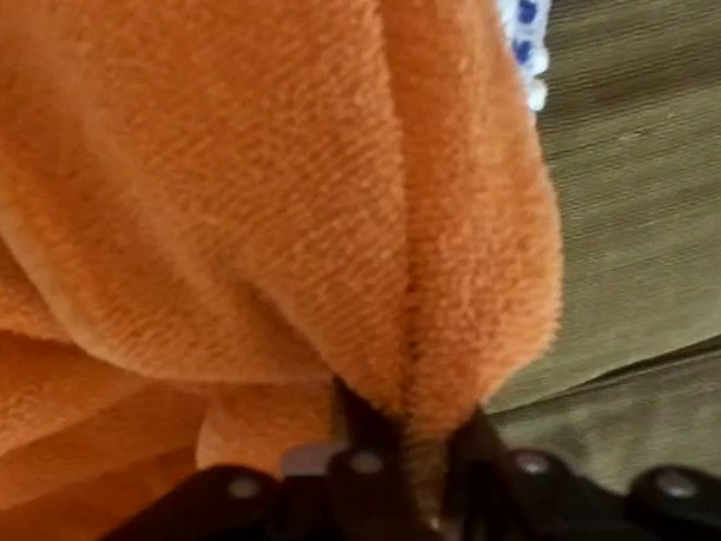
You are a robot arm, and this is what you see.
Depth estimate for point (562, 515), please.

11.5 centimetres

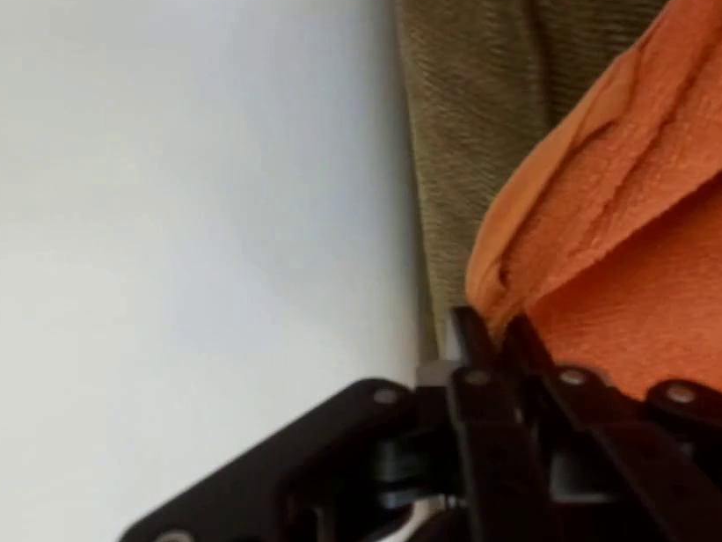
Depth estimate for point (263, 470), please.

9.8 centimetres

